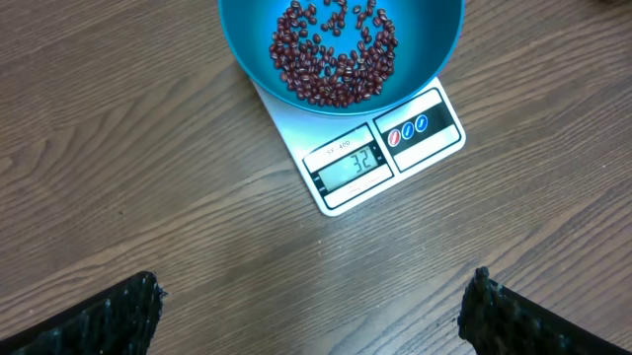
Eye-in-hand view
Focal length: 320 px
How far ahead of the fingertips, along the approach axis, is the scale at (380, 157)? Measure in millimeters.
Close to 200 millimeters.
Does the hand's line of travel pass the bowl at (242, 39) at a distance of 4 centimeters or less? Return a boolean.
false
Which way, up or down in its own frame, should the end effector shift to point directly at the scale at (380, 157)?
Move the gripper down.
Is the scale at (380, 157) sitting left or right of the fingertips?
Right for the scale at (380, 157).
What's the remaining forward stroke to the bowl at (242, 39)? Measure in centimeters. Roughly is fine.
About 19 centimeters, forward only.
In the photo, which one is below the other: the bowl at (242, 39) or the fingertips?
In the photo, the fingertips are below the bowl at (242, 39).
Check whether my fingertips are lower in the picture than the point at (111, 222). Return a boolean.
True.
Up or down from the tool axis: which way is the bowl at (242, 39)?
It's up in the gripper's frame.
